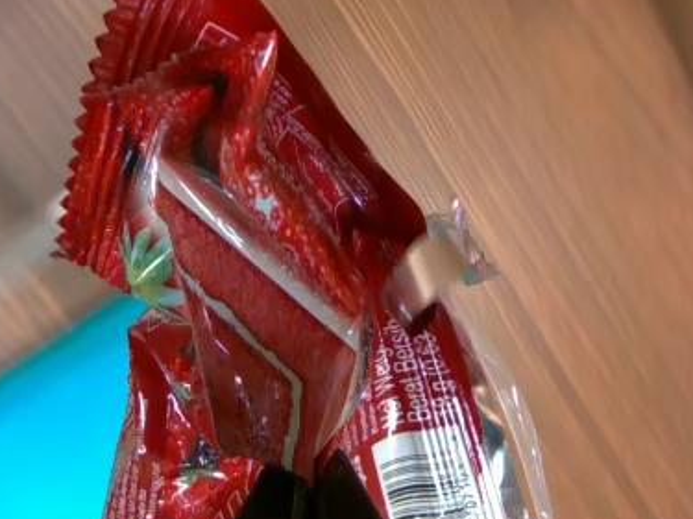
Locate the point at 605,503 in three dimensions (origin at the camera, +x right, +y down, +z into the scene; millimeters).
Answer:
(168, 160, 400)

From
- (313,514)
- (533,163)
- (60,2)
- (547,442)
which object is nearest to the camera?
(313,514)

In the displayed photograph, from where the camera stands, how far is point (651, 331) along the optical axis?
0.391m

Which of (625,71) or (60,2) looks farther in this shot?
(625,71)

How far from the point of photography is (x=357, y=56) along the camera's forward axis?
1.053 feet

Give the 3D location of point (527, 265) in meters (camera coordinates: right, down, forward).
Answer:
(0.107, 0.003, 0.363)

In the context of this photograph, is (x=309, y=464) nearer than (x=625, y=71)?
Yes

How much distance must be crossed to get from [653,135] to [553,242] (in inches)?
3.55

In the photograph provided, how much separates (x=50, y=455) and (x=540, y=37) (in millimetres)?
352

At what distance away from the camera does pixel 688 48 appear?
14.40 inches

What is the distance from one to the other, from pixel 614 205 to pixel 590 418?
13.4cm

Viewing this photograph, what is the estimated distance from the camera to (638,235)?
1.244ft

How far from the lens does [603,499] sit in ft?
1.309

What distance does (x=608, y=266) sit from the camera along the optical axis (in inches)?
14.83

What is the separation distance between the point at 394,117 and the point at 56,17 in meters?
0.178

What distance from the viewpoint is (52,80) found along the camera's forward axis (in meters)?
0.284

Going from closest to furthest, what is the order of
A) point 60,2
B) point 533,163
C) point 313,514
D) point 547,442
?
1. point 313,514
2. point 60,2
3. point 533,163
4. point 547,442

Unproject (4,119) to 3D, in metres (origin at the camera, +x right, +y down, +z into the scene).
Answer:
(-0.167, -0.068, 0.281)

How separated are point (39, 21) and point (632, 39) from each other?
1.070ft

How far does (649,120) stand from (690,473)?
237mm

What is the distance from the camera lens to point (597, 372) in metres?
0.385

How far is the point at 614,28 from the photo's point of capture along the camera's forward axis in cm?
35.6
